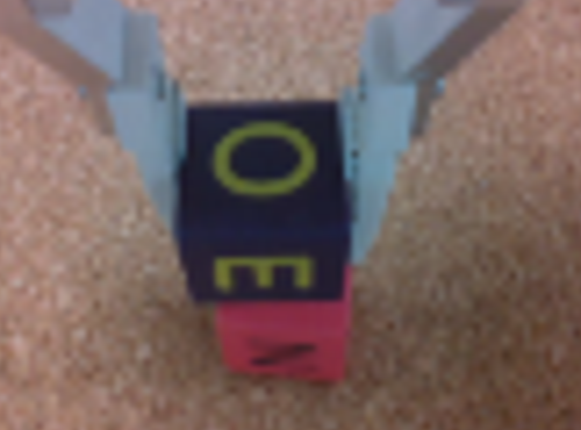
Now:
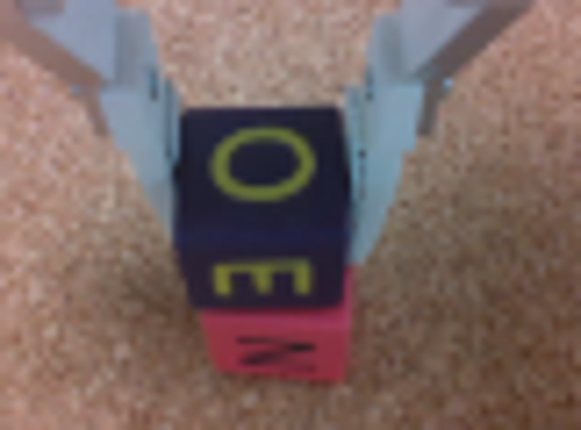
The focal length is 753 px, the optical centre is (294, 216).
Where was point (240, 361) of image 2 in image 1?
[248, 361]
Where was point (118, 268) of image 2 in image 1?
[139, 279]
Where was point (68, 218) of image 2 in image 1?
[93, 233]
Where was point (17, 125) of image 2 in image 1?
[45, 145]
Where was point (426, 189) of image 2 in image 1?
[419, 205]
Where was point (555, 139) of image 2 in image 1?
[538, 160]
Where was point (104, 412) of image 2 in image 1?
[127, 406]
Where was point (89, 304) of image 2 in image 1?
[113, 310]
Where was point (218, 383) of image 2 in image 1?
[230, 382]
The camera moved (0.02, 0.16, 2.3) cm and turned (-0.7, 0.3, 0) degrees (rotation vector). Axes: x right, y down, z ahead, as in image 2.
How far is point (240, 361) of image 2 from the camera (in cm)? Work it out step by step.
In image 1: (248, 361)
Lens distortion: small
Without the rotation = (248, 361) rotated by (0.7, -0.3, 0) degrees = (244, 352)
Shift in y = 352 − 361 = -9 px, too small to triangulate
Depth by eye ≈ 19.9 cm
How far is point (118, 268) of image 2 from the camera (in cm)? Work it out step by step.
In image 1: (139, 279)
Lens distortion: small
Without the rotation = (139, 279) rotated by (0.7, -0.3, 0) degrees = (135, 270)
Shift in x = 135 − 118 = 17 px
Pixels from centre = 135 − 294 = -159 px
Depth = (focal length × move right − pixels from centre × move ahead) / shift = (753 × 0.02 − (-159) × 2.3) / 17 = (15.06 − (-365.7)) / 17 = 380.76 / 17 = 22.4 cm
